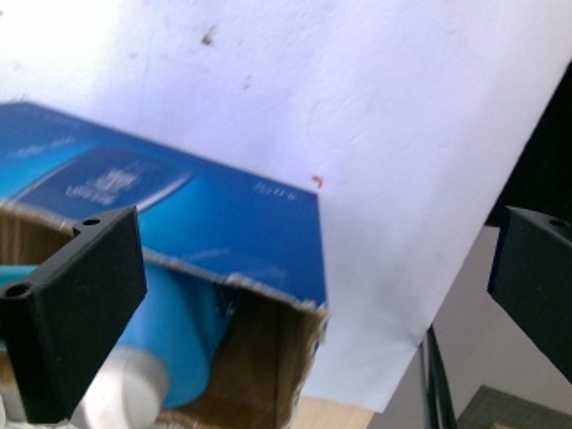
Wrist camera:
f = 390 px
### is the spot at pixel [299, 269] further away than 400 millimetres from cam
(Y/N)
N

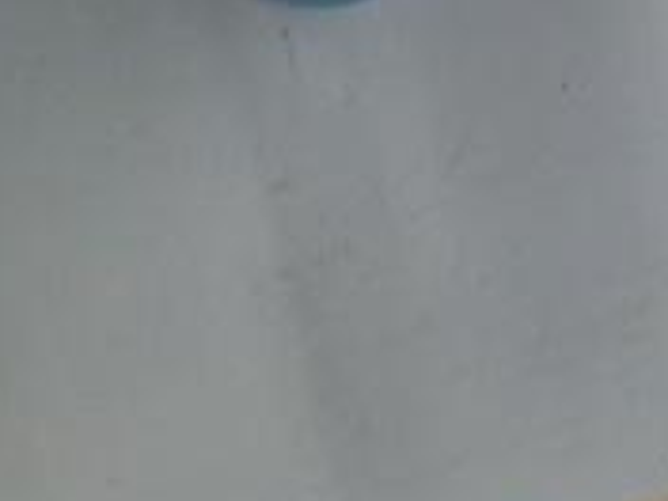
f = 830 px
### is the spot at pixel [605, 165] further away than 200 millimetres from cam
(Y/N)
Y

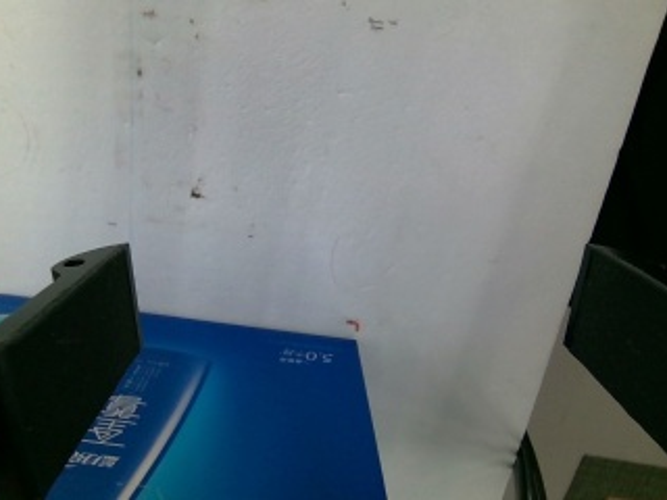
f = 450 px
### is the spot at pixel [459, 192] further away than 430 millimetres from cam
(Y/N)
N

